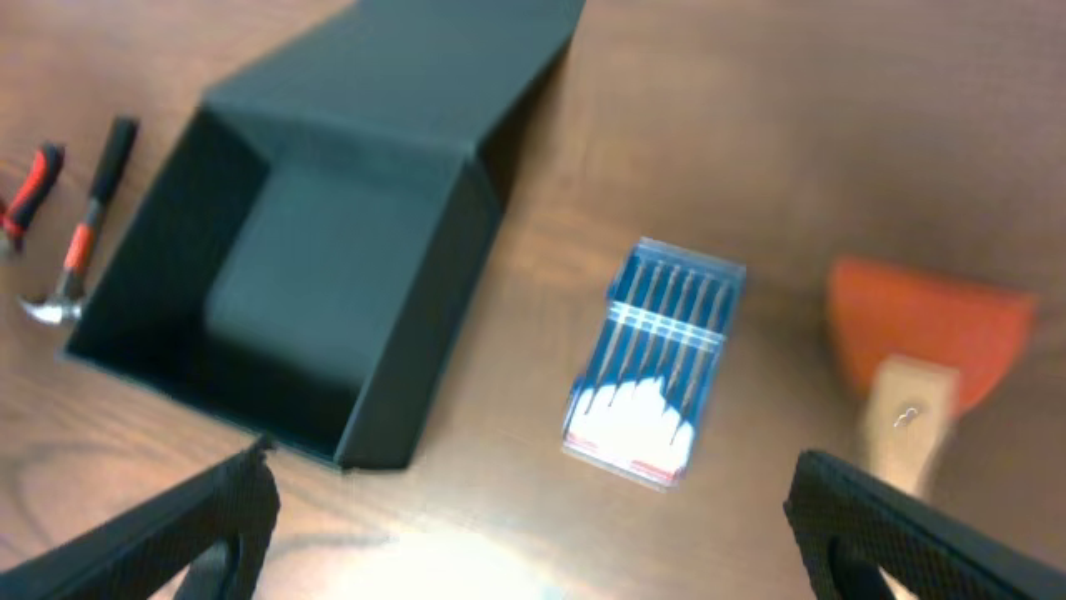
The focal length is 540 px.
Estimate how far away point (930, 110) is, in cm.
34.6
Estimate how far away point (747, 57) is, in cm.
38.3
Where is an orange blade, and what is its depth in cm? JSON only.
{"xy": [945, 322], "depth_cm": 29.2}
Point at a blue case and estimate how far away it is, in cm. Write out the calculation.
Pixel: (638, 394)
Opposite edges: (617, 468), (685, 250)
Size in the image = √((685 - 617)² + (468 - 250)²) = 228 px
Real size ≈ 14.1 cm
Distance from the camera = focal length · real size / size in the image = 540 · 14.1 / 228 = 33.4 cm
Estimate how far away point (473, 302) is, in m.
0.359
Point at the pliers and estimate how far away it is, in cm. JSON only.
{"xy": [30, 199], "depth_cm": 44.7}
